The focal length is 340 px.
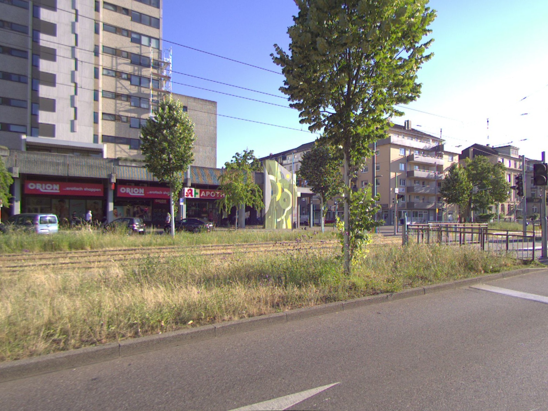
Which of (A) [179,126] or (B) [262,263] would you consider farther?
(A) [179,126]

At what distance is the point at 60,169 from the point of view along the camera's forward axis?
30.5 m

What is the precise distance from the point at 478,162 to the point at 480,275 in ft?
250

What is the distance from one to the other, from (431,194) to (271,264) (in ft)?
212

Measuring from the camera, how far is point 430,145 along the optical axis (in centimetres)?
6510

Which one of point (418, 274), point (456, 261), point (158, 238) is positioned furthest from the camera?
point (158, 238)

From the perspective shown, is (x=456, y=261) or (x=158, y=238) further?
(x=158, y=238)

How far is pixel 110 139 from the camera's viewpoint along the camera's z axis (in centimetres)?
4451

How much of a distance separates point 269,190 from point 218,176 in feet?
32.5

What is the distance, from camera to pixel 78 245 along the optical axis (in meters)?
13.5

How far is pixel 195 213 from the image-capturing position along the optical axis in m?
51.2

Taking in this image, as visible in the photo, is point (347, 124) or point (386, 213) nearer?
point (347, 124)

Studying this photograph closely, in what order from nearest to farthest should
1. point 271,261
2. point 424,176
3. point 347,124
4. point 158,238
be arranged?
point 347,124 → point 271,261 → point 158,238 → point 424,176

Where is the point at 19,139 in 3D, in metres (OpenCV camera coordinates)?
(-25.41, -6.37, 34.97)

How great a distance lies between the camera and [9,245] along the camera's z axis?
12302 mm

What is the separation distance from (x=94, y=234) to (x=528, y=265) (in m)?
15.9

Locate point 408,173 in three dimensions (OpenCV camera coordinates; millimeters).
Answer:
(24582, -5694, 60688)

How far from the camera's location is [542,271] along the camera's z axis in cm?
811

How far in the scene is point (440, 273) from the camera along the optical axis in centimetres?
719

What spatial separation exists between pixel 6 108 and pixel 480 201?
7890 cm

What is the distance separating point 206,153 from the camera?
5945 cm

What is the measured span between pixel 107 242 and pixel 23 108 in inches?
1420

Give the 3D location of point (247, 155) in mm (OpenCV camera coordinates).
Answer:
(-3893, -7134, 50615)
